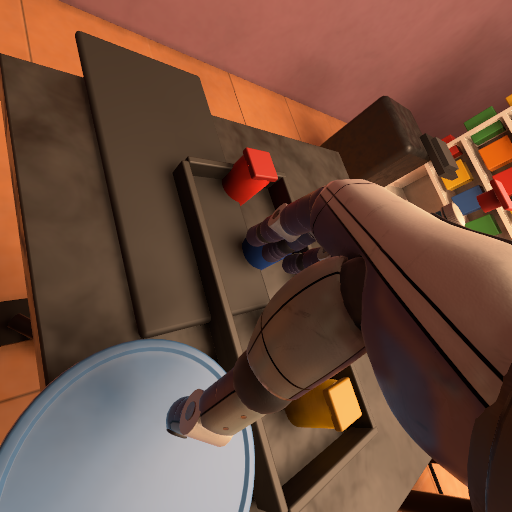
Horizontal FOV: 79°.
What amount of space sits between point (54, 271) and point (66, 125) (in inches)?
5.14

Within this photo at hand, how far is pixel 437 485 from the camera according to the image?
1.66 m

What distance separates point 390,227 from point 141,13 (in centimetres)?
196.6

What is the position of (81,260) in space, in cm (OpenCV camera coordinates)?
(-12.9, 0.3, 22.8)

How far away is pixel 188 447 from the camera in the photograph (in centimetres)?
17.2

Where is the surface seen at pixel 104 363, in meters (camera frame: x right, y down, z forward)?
(-0.079, 0.056, 0.161)

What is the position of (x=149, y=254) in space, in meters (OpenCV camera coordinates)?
(-0.088, -0.001, 0.254)

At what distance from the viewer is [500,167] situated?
2605 mm

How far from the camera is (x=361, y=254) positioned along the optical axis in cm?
8.4

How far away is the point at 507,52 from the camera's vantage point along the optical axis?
107.29 inches

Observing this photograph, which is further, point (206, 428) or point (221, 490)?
point (221, 490)

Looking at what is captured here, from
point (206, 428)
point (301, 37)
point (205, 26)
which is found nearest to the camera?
point (206, 428)

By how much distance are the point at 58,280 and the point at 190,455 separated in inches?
5.68

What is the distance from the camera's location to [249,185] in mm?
321

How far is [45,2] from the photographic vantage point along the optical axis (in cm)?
132.4

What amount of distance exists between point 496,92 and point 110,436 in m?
4.57

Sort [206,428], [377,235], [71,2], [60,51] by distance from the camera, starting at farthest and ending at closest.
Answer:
[71,2], [60,51], [206,428], [377,235]

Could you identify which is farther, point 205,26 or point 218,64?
point 218,64

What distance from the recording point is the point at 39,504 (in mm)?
128

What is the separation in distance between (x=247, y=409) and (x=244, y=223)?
9.91 inches

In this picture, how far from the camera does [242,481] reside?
18.4cm

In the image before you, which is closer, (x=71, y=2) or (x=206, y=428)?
(x=206, y=428)
